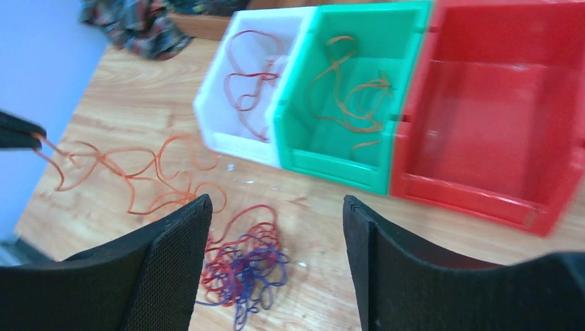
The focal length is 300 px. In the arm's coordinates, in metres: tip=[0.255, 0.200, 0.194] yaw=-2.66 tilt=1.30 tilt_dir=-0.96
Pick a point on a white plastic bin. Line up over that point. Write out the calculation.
White plastic bin: pixel (283, 22)
Going straight down, the gripper lands at: (359, 248)
Gap right in the picture: about -0.052 m
Gap up in the picture: about 0.261 m
Picture right, in the arm's axes = (cos(yaw), sin(yaw)) = (cos(-2.66), sin(-2.66)) = (-0.886, -0.463)
Picture up, in the arm's axes = (-sin(yaw), cos(yaw)) = (0.463, -0.886)
Move = gap right * picture right + gap up * picture up = -0.052 * (-0.886, -0.463) + 0.261 * (0.463, -0.886) = (0.167, -0.207) m
Target = tip + move = (0.255, 0.200) + (0.167, -0.207) = (0.422, -0.007) m
Length of the move = sqrt(0.167^2 + (-0.207)^2) = 0.266 m
Lined up already (within 0.02 m)? 0.266 >= 0.02, so no
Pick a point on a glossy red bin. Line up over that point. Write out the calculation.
Glossy red bin: pixel (490, 137)
Going straight down, the gripper lands at: (359, 248)
Gap right in the picture: about 0.136 m
Gap up in the picture: about 0.095 m
Picture right, in the arm's axes = (cos(yaw), sin(yaw)) = (cos(-2.66), sin(-2.66)) = (-0.886, -0.463)
Picture up, in the arm's axes = (-sin(yaw), cos(yaw)) = (0.463, -0.886)
Move = gap right * picture right + gap up * picture up = 0.136 * (-0.886, -0.463) + 0.095 * (0.463, -0.886) = (-0.077, -0.147) m
Target = tip + move = (0.255, 0.200) + (-0.077, -0.147) = (0.178, 0.053) m
Length of the move = sqrt((-0.077)^2 + (-0.147)^2) = 0.166 m
Lined up already (within 0.02 m)? 0.166 >= 0.02, so no
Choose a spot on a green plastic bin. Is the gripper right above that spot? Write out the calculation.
Green plastic bin: pixel (348, 20)
Going straight down, the gripper lands at: (359, 248)
Gap right in the picture: about 0.025 m (as if seen from straight overhead; perspective puts the point's pixel left of the landing spot)
Gap up in the picture: about 0.229 m
Picture right, in the arm's axes = (cos(yaw), sin(yaw)) = (cos(-2.66), sin(-2.66)) = (-0.886, -0.463)
Picture up, in the arm's axes = (-sin(yaw), cos(yaw)) = (0.463, -0.886)
Move = gap right * picture right + gap up * picture up = 0.025 * (-0.886, -0.463) + 0.229 * (0.463, -0.886) = (0.084, -0.214) m
Target = tip + move = (0.255, 0.200) + (0.084, -0.214) = (0.339, -0.014) m
Length of the move = sqrt(0.084^2 + (-0.214)^2) = 0.230 m
Lined up (within 0.02 m)? 0.230 >= 0.02, so no
